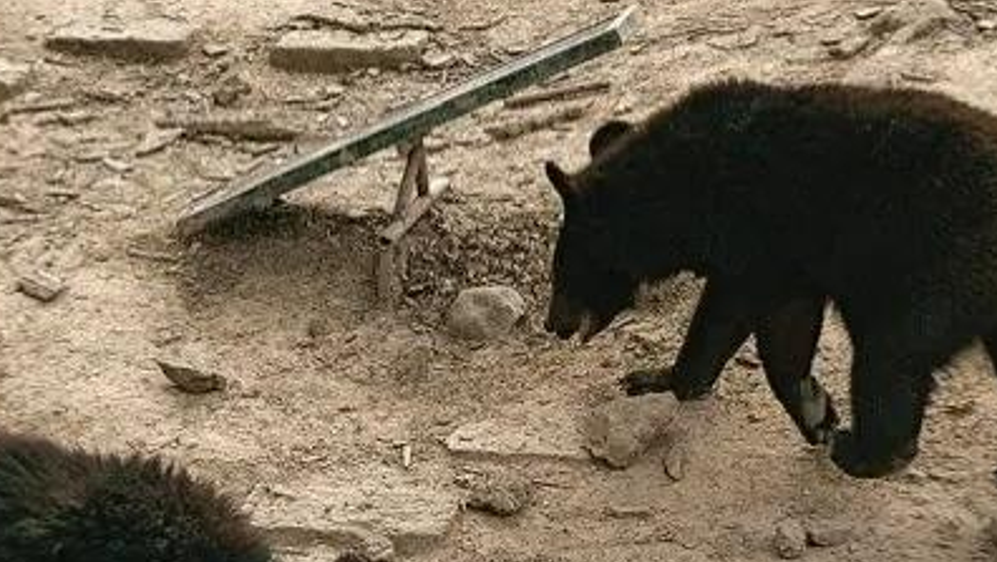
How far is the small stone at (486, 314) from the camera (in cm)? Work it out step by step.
Edges: (446, 314), (527, 314)
Real span ≈ 30.3 cm
Span in pixels = 527 - 446 = 81 px
Focal length ≈ 2350 px
Depth = focal length * real span / span in pixels = 2350 * 30.3 / 81 = 879.1 cm
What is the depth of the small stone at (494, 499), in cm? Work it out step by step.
Edges: (465, 497), (532, 497)
Real span ≈ 22.0 cm
Span in pixels = 532 - 465 = 67 px
Depth = focal length * real span / span in pixels = 2350 * 22.0 / 67 = 771.6 cm
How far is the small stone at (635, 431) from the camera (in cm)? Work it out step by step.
Edges: (583, 429), (670, 429)
Real span ≈ 29.5 cm
Span in pixels = 670 - 583 = 87 px
Depth = focal length * real span / span in pixels = 2350 * 29.5 / 87 = 796.8 cm
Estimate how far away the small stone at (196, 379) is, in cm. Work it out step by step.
Edges: (155, 366), (229, 385)
Real span ≈ 27.0 cm
Span in pixels = sqrt((229 - 155)^2 + (385 - 366)^2) = 76 px
Depth = focal length * real span / span in pixels = 2350 * 27.0 / 76 = 834.9 cm
